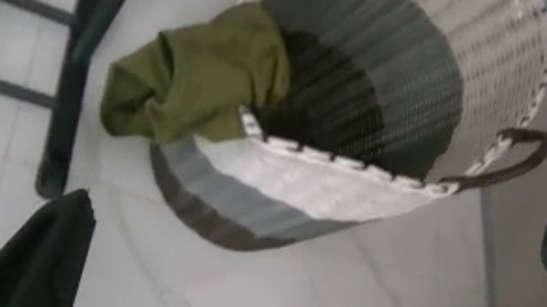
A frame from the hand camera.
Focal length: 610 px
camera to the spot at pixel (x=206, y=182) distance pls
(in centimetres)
Approximately 74.3 cm.

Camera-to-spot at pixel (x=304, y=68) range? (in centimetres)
Approximately 104.3 cm.

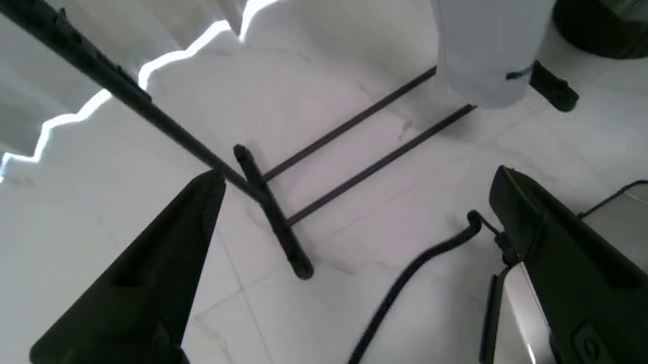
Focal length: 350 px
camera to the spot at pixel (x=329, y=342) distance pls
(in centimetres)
Approximately 74.5 cm.

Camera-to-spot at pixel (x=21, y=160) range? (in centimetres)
Approximately 114.3 cm.

